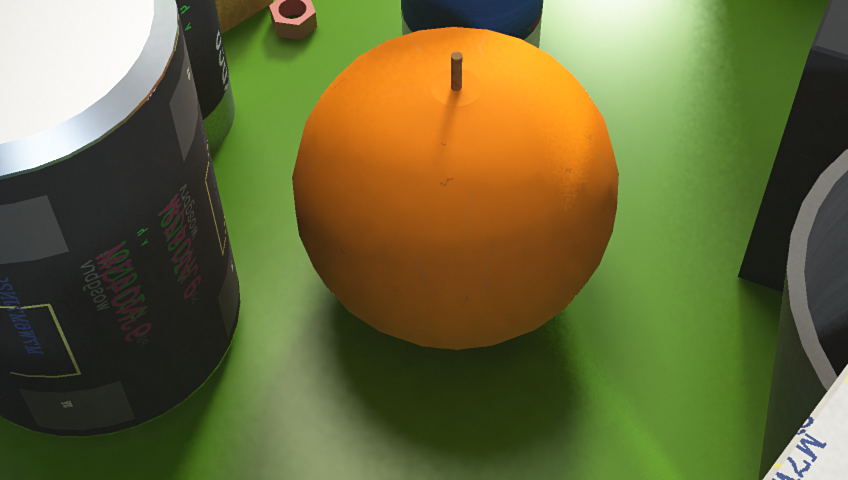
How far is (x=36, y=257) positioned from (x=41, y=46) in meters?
0.04

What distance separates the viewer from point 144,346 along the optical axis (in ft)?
1.00

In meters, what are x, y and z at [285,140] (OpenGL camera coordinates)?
(-0.040, 0.029, -0.387)

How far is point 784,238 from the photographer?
33.6cm

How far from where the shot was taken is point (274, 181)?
1.241 ft

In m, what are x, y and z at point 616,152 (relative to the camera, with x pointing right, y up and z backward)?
(0.056, 0.025, -0.383)

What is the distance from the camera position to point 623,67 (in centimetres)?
40.2

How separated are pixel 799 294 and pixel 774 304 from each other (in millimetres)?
126

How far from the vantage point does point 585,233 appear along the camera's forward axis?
1.000ft

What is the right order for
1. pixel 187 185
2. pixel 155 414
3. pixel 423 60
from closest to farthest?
pixel 187 185 < pixel 423 60 < pixel 155 414

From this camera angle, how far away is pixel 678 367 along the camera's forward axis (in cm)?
34.1

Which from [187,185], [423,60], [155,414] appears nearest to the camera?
[187,185]

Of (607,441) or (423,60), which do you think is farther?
(607,441)

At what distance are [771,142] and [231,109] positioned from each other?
157 mm

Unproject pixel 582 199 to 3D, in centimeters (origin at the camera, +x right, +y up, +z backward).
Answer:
(3.6, 0.9, -30.2)

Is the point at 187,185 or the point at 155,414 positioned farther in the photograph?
the point at 155,414

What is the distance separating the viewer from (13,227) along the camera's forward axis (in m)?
0.26

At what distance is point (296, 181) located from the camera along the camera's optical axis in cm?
31.9

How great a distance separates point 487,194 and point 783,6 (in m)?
0.17

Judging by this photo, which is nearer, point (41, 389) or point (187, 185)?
point (187, 185)

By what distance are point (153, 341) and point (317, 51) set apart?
0.439 ft

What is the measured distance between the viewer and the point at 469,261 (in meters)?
0.29
